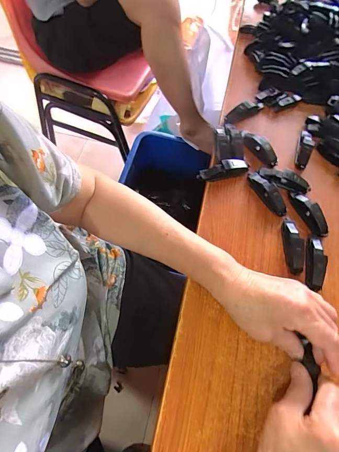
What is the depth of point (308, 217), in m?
0.411
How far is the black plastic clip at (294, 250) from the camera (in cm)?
39.3
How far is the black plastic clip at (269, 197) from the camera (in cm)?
42.8
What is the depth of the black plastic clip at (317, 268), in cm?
38.7
